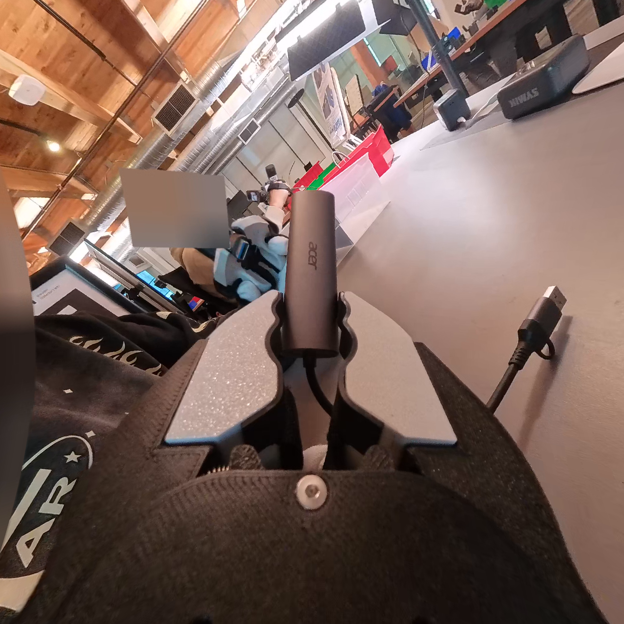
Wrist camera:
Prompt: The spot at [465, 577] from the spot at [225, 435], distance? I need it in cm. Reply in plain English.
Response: Roughly 5.1cm.

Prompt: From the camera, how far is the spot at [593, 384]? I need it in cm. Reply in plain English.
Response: The spot at [593, 384] sits about 12.8cm away.

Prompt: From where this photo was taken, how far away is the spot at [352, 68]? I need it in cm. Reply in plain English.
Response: It's 482.2cm away.

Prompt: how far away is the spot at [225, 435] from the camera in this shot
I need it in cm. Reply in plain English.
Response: Estimated at 6.4cm.

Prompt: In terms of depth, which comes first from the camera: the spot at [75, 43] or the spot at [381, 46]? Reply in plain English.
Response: Pretty sure it's the spot at [75, 43].

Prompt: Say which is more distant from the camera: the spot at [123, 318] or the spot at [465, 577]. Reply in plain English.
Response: That's the spot at [123, 318].

